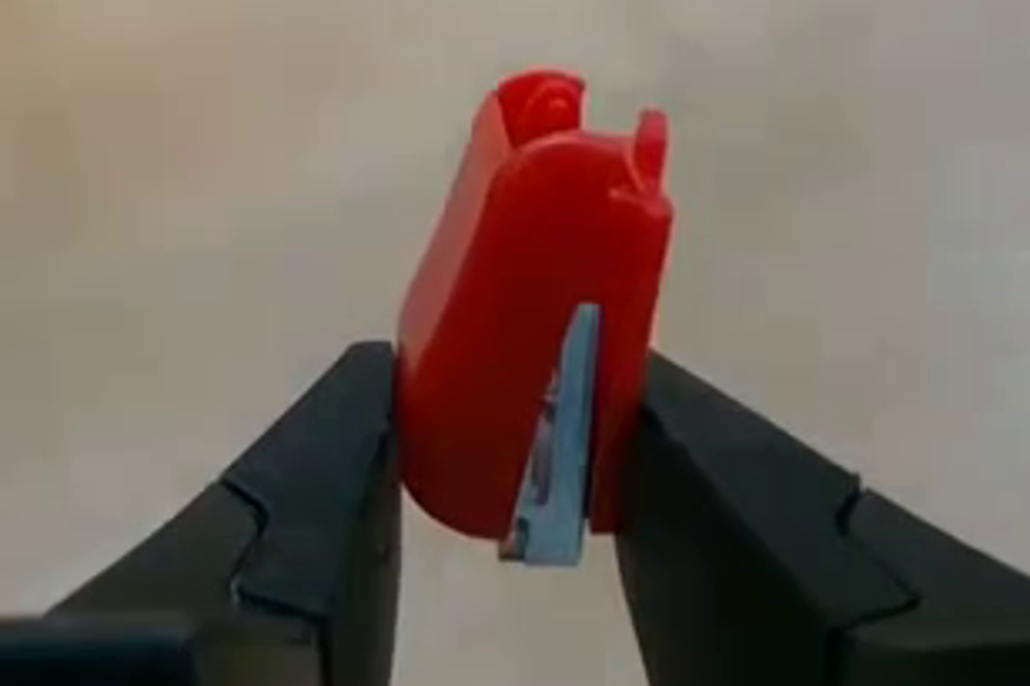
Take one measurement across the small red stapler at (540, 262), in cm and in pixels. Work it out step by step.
Real size ≈ 4.0 cm
Edges: (485, 541), (577, 79)
Apparent size = √((577 - 485)² + (541 - 79)²) = 471 px
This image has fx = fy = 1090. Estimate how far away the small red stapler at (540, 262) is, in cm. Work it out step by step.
Depth = focal length · real size / apparent size = 1090 · 4.0 / 471 = 9.3 cm
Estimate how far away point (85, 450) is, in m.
0.210
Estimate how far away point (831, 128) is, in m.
0.189
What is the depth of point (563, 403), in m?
0.088
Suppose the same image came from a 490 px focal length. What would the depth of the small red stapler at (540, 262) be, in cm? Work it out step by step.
Depth = focal length · real size / apparent size = 490 · 4.0 / 471 = 4.2 cm
